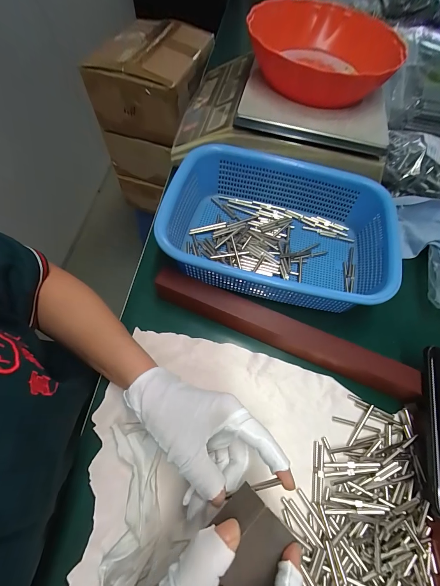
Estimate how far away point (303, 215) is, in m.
0.304
